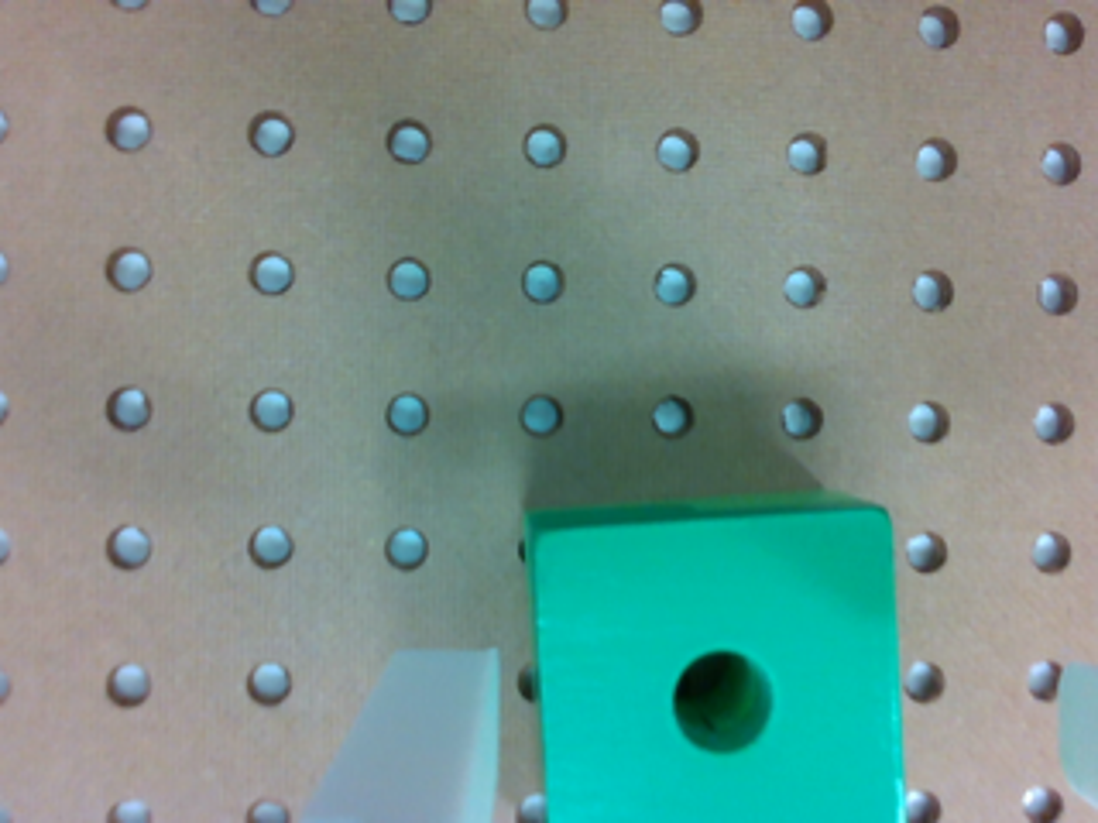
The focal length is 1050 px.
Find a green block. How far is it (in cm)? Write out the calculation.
Location: (715, 636)
Edge pixels: (541, 676), (898, 654)
Span in the image = √((898 - 541)² + (676 - 654)²) = 358 px
Physical span ≈ 5.5 cm
Distance from the camera = focal length · physical span / span in the image = 1050 · 5.5 / 358 = 16.1 cm
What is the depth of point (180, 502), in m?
0.186
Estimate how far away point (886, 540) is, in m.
0.163
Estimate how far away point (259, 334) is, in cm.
18.7
